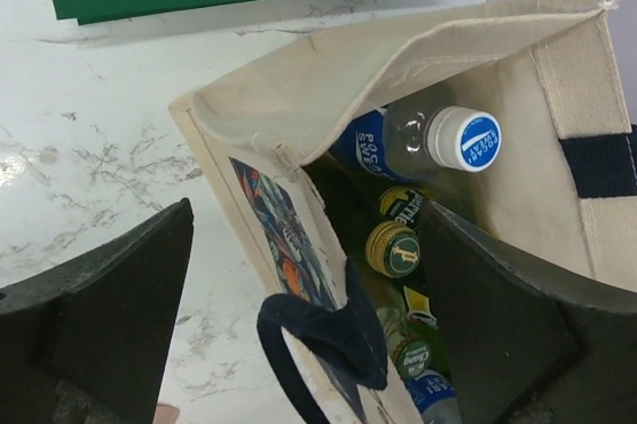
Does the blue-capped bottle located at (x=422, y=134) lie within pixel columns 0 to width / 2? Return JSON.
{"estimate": "no"}
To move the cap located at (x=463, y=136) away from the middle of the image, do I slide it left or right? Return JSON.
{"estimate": "right"}
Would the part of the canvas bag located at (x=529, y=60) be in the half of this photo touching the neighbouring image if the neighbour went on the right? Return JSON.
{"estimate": "yes"}
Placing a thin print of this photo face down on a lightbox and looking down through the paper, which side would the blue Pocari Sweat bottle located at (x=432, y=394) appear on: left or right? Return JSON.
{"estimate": "left"}
